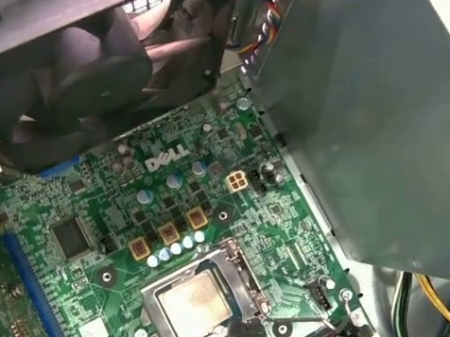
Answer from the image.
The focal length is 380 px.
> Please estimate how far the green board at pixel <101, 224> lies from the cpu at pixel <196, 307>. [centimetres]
7.3 cm
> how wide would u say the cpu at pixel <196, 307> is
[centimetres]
3.4 cm
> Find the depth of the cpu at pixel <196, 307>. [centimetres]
21.1 cm
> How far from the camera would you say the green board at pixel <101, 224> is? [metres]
0.218 m
